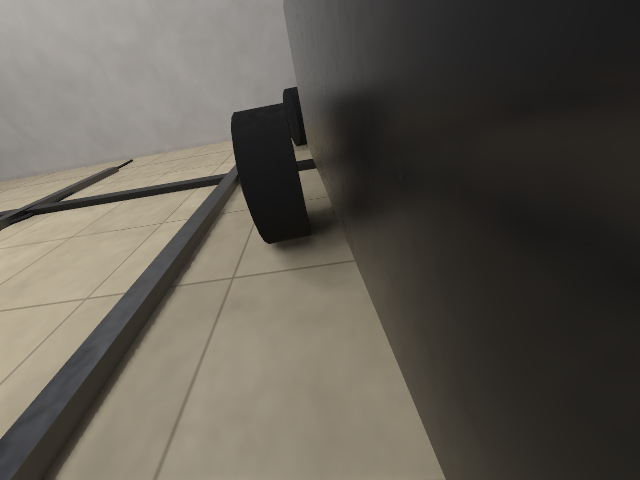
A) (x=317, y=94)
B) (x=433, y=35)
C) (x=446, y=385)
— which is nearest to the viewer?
(x=433, y=35)

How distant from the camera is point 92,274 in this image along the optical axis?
111.9 centimetres

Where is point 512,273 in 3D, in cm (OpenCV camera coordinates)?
(8.4, 1.5, 10.8)

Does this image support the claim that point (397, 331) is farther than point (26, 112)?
No

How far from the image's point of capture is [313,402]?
21.12 inches

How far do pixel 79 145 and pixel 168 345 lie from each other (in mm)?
4392

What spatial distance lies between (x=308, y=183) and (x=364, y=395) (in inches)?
52.10

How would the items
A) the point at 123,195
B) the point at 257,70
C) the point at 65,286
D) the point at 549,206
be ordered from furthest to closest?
the point at 257,70 → the point at 123,195 → the point at 65,286 → the point at 549,206

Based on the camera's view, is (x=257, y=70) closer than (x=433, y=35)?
No

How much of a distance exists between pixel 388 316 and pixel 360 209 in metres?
0.166

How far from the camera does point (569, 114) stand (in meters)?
0.073

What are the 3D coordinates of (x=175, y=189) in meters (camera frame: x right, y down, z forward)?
(-1.131, -0.395, 1.932)

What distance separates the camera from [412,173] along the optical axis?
18.4cm

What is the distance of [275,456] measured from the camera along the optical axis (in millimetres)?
469

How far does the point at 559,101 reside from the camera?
0.075 meters

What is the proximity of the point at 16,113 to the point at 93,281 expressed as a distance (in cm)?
417.6

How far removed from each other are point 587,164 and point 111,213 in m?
2.312

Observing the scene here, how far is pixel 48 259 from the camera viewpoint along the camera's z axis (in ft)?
4.315

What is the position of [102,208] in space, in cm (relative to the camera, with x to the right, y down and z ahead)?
(-166.7, -24.1, 189.1)

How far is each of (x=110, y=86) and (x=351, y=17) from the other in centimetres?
430.2

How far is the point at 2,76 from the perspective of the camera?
9.974 feet

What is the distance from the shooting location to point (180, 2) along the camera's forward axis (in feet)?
8.926

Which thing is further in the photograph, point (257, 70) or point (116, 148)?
point (116, 148)
